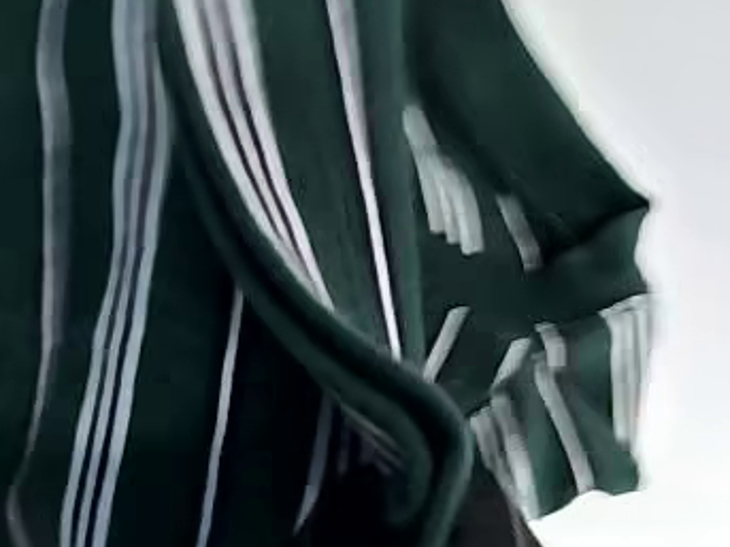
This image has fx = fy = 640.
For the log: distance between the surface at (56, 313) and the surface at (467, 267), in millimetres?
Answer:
roughly 86 mm
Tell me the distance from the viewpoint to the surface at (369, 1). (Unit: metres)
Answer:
0.130 m, roughly.
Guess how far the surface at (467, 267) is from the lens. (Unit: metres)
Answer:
I'd say 0.155 m.
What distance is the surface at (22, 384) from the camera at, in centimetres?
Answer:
The surface at (22, 384) sits about 12.6 cm away.
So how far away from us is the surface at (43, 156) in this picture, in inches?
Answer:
5.3 in from the camera.
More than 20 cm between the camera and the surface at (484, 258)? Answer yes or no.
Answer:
no
